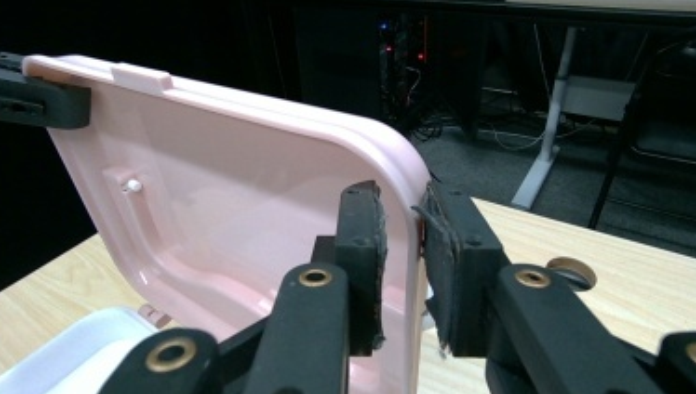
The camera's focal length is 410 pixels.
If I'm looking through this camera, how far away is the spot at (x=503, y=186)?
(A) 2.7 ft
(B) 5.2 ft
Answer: B
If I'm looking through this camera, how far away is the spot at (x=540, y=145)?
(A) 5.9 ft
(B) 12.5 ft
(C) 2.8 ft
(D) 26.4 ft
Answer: A
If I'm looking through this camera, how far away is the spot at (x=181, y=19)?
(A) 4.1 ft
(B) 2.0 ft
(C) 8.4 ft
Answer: A
